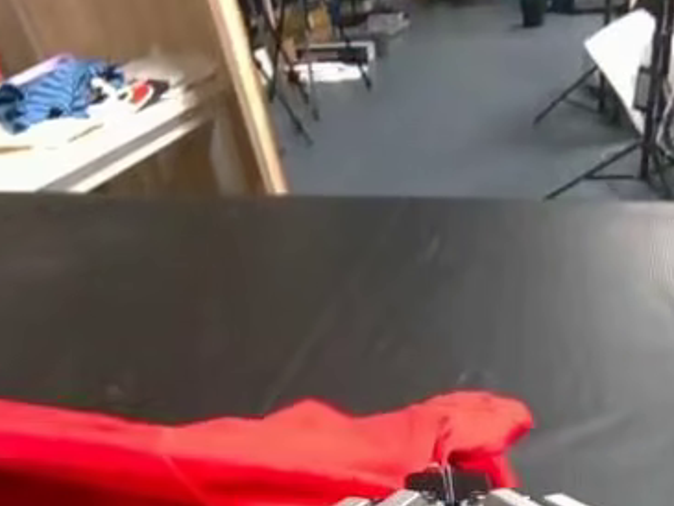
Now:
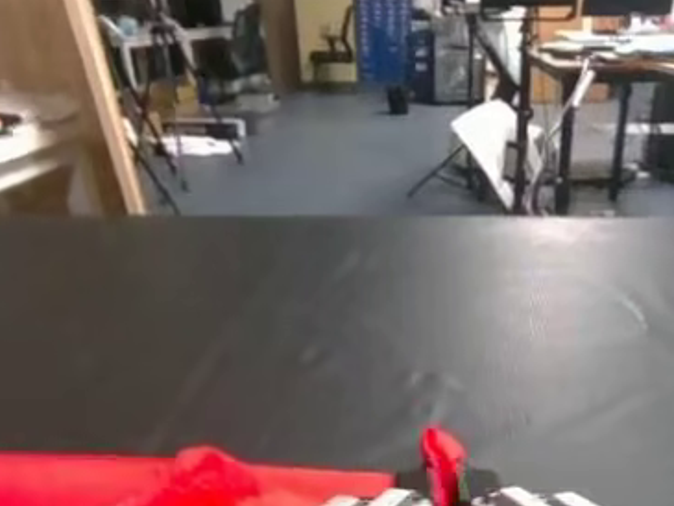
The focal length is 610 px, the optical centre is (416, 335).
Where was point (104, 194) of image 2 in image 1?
[239, 145]
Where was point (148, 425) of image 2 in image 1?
[258, 403]
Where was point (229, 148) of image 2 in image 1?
[359, 74]
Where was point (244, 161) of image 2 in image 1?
[373, 87]
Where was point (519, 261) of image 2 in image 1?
[591, 256]
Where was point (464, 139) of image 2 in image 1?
[597, 60]
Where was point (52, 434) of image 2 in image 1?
[192, 406]
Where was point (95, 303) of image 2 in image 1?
[224, 287]
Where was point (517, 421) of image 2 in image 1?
[544, 422]
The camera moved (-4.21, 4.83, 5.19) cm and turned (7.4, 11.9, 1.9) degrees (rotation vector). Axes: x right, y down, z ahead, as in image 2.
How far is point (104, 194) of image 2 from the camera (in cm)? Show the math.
In image 1: (239, 145)
Lens distortion: small
With the camera's turn undone = (239, 145) rotated by (-7.4, -11.9, -1.9) degrees = (93, 225)
Parallax in y = 225 - 194 = 31 px
Pixels from centre = 225 - 335 = -110 px
Depth = (focal length · move down - pixels from centre · move ahead) / parallax = (610 · 4.83 - (-110) · 5.19) / 31 = (2946.3 - (-570.9)) / 31 = 3517.2 / 31 = 113.5 cm
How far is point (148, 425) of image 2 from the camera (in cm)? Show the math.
In image 1: (258, 403)
Lens distortion: small
With the camera's turn undone = (258, 403) rotated by (-7.4, -11.9, -1.9) degrees = (111, 502)
Parallax in y = 502 - 425 = 77 px
Pixels from centre = 502 - 335 = 167 px
Depth = (focal length · move down - pixels from centre · move ahead) / parallax = (610 · 4.83 - 167 · 5.19) / 77 = (2946.3 - 866.73) / 77 = 2079.57 / 77 = 27.0 cm
